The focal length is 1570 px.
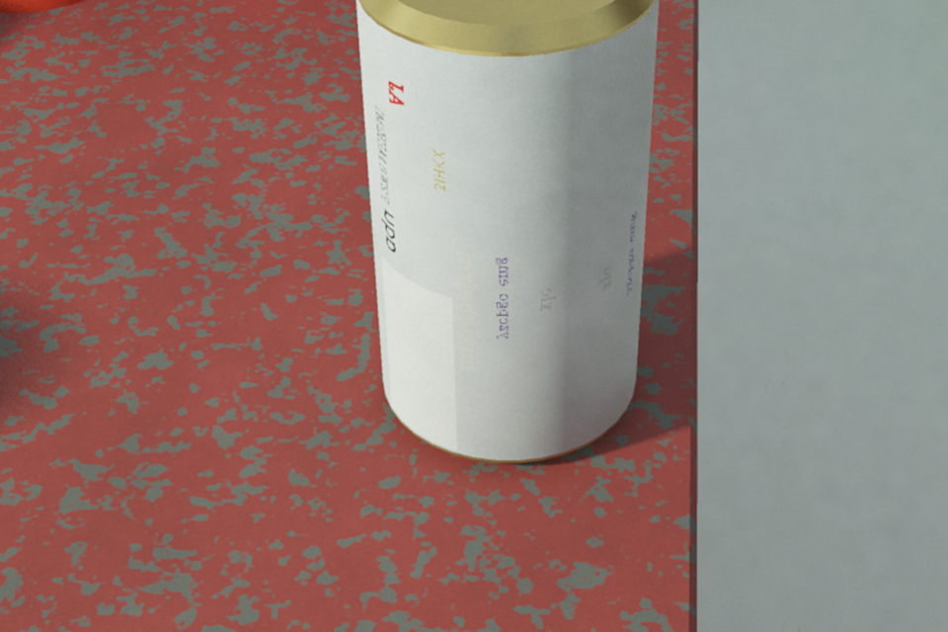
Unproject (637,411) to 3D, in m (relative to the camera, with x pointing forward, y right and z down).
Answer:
(0.407, 0.042, 0.025)

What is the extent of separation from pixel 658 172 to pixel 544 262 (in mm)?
155

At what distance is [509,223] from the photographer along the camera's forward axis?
34.3 centimetres

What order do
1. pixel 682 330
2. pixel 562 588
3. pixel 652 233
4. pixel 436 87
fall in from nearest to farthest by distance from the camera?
pixel 436 87 < pixel 562 588 < pixel 682 330 < pixel 652 233

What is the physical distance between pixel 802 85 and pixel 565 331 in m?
1.743

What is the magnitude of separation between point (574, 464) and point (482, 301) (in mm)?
58

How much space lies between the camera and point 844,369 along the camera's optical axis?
1.588 meters

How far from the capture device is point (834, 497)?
1.447 metres

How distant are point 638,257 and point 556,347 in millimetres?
30

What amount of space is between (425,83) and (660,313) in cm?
13.7

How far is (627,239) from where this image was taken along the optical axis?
0.363 meters

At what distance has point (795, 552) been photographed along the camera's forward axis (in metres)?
1.394

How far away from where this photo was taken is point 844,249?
1.750 m

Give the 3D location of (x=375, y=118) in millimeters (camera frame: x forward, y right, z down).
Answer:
(347, -22, -44)

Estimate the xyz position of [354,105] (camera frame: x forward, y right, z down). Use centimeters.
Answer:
(53.1, -4.1, -7.1)

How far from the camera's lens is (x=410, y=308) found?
1.213ft

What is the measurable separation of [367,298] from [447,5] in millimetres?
138

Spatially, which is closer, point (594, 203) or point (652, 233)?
point (594, 203)

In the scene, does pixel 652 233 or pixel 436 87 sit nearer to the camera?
pixel 436 87

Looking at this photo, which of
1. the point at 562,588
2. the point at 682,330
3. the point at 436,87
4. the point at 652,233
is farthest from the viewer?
the point at 652,233

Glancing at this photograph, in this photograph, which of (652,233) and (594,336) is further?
(652,233)

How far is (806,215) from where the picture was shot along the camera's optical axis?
1.802 metres

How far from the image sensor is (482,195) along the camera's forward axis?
33.9 cm
